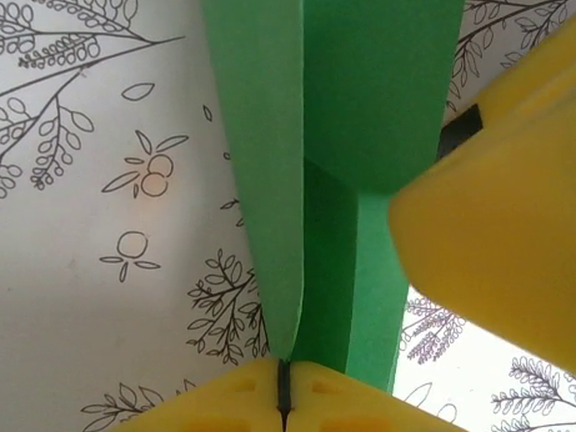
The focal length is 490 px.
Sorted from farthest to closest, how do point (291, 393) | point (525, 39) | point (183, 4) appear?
point (525, 39), point (183, 4), point (291, 393)

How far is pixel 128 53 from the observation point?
0.095 metres

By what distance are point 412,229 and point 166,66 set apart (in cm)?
6.1

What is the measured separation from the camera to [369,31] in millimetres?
112

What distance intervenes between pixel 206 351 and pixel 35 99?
6.1 centimetres

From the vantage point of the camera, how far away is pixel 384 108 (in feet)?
0.368

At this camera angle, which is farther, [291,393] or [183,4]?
[183,4]

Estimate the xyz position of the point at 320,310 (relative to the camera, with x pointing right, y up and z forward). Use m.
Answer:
(0.007, -0.021, 0.110)

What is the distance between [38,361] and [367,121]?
3.32 inches

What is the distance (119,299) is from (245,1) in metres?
0.063

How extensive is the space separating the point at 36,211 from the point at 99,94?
0.026 m

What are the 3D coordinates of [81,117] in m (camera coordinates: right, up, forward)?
(-0.040, 0.019, 0.093)

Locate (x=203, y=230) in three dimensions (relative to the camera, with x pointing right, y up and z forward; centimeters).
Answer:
(-1.8, -0.3, 10.2)

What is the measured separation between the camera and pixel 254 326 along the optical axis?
0.351ft

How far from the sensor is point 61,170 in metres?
0.091

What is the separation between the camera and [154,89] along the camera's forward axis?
0.097 meters

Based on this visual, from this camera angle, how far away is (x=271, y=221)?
98 mm

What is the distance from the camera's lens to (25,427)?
0.296 feet

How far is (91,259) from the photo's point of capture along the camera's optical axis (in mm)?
94

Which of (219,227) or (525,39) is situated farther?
(525,39)

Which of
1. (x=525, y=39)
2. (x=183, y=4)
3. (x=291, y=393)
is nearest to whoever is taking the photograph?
(x=291, y=393)

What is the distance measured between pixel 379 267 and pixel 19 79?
0.083 metres

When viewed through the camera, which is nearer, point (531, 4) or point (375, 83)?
point (375, 83)
